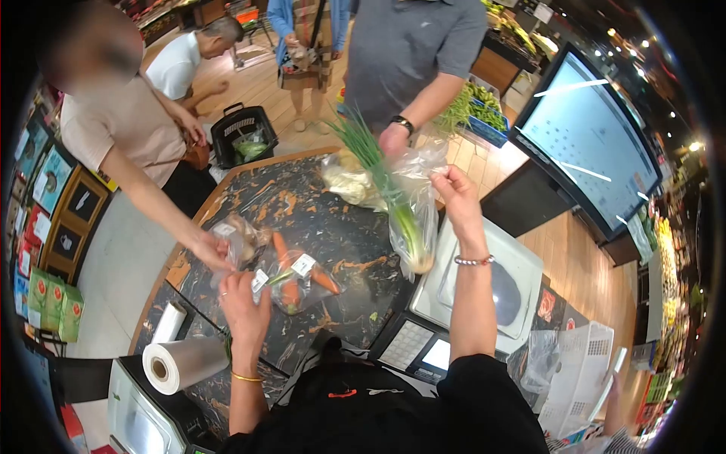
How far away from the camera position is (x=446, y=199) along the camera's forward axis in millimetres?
323

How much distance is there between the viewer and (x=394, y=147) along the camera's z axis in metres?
0.470

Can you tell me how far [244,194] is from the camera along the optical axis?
61.6 centimetres

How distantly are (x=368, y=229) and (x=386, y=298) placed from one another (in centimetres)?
19.5

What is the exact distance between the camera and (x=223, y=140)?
127.7cm

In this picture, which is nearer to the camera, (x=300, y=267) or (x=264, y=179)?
(x=300, y=267)

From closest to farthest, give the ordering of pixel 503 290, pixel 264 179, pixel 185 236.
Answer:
pixel 185 236
pixel 503 290
pixel 264 179

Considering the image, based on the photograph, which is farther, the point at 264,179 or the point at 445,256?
the point at 264,179

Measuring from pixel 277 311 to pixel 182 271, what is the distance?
1.031 ft

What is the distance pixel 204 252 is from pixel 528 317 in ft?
2.531

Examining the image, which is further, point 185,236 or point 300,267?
point 300,267

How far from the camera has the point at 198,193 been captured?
1.261 m

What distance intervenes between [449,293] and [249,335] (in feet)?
1.239

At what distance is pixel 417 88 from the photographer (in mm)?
608

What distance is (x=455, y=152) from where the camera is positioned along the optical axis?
194.4 cm

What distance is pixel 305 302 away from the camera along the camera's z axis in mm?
546

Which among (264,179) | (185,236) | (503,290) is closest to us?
(185,236)

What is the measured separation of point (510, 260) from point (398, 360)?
373 millimetres

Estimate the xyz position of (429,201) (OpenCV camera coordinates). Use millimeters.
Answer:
(110, -59, 364)

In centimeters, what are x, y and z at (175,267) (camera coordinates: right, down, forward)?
(-54.4, 8.7, 51.0)

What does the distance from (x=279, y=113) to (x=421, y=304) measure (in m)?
2.067

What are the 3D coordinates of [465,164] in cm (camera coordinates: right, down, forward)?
(93.6, -65.9, 188.7)

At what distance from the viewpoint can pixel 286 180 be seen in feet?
2.139
